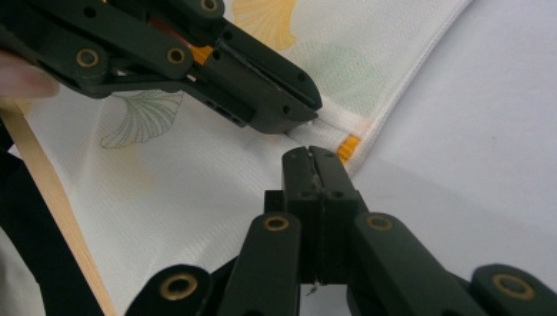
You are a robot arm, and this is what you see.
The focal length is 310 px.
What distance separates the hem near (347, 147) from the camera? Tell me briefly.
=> Somewhere near 10.5 centimeters.
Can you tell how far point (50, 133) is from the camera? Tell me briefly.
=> 18.5 centimeters or so.
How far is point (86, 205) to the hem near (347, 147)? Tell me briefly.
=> roughly 13.3 centimeters
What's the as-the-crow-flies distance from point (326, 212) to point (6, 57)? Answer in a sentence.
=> It's about 9.5 centimeters.
